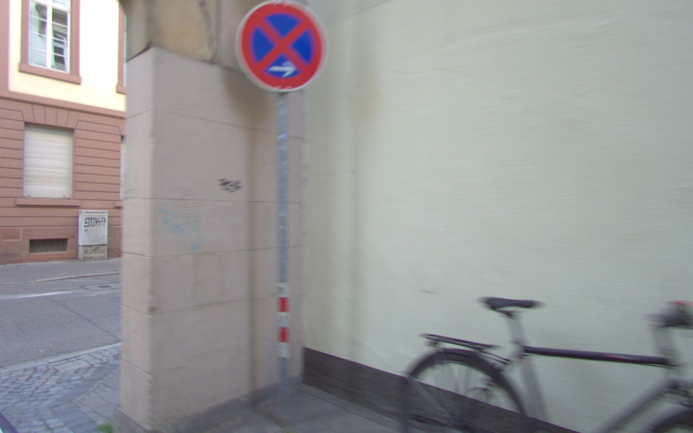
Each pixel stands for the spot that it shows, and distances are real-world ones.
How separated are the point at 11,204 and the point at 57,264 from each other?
208 centimetres

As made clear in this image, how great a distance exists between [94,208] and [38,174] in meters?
1.77

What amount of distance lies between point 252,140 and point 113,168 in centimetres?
1267

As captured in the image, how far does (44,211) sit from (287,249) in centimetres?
1216

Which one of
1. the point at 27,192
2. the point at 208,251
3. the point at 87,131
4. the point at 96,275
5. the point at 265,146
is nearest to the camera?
the point at 265,146

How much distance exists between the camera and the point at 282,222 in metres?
3.27

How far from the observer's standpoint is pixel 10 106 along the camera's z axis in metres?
11.2

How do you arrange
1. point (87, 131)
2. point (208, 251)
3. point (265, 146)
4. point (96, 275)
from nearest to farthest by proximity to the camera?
point (265, 146) → point (96, 275) → point (87, 131) → point (208, 251)

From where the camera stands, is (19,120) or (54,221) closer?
(19,120)

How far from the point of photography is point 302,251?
3.44m

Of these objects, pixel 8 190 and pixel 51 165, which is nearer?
pixel 8 190

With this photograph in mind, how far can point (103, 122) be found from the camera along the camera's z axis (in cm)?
1316

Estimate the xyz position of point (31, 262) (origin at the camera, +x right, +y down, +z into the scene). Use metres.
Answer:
(-9.25, 1.32, 11.68)

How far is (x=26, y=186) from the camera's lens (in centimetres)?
1176

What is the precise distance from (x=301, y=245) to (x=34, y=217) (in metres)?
12.2

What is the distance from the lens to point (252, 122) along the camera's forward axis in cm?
302

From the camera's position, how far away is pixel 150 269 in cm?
1208

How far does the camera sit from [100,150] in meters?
13.1

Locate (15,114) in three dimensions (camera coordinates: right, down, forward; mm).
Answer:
(-9477, -2817, 11314)

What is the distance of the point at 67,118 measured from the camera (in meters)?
12.4

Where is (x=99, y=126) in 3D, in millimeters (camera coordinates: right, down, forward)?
(-8057, -2839, 13078)

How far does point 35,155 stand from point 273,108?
12424 mm

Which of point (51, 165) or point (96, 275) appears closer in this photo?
point (96, 275)
